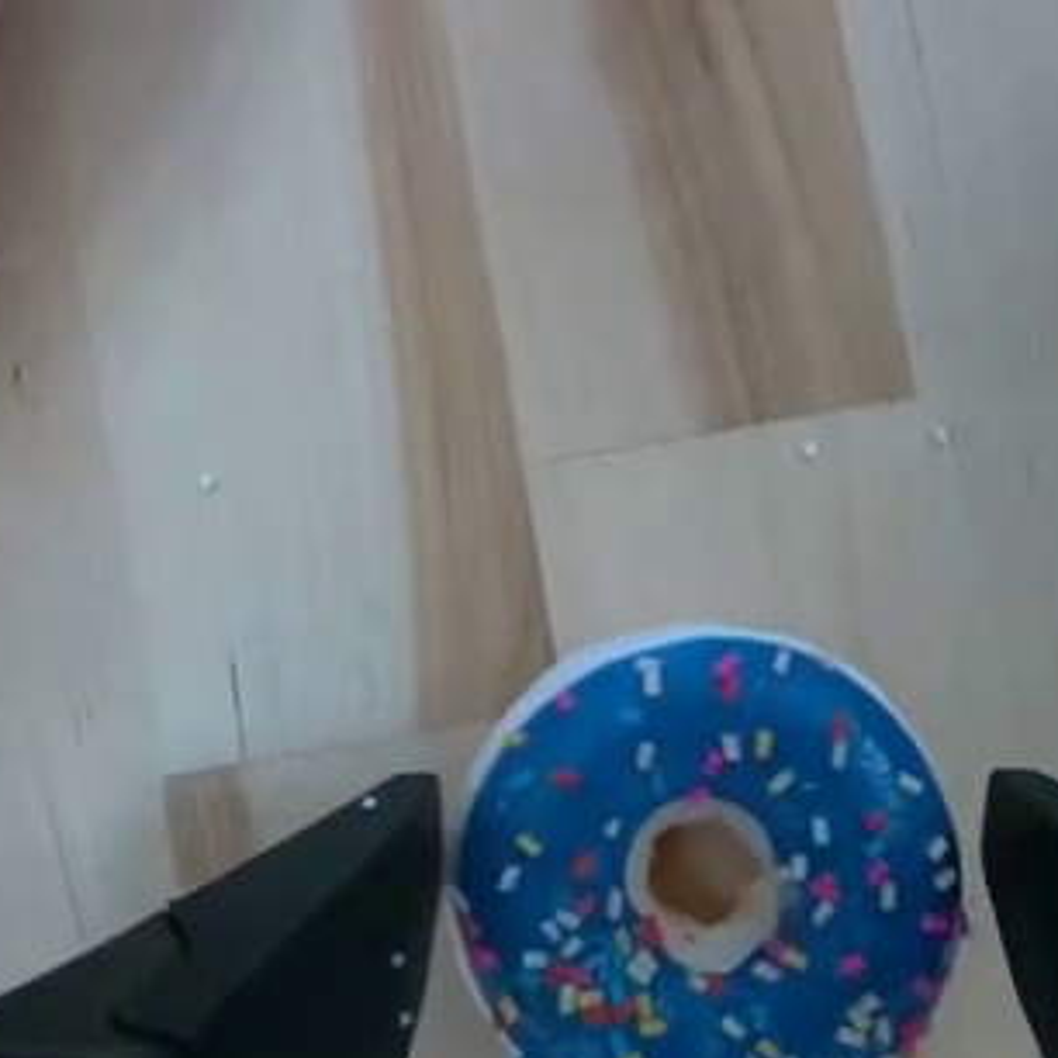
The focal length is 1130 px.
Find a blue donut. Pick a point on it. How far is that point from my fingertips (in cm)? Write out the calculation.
Where the fingertips would meet: at (723, 831), depth ≈ 11.0 cm
Blue donut: at (717, 720), depth ≈ 9.9 cm
Ahead = object depth − fingertip depth = 9.9 − 11.0 = -1.1 cm
Right of the fingertips ≈ -0.2 cm
Down from the fingertips ≈ -1.2 cm
Distance = √(ahead² + right² + down²) = √((-1.1)² + (-0.2)² + (-1.2)²) = 1.6 cm
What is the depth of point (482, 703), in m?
0.111
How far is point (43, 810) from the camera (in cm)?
11.1
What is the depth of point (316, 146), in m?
0.112
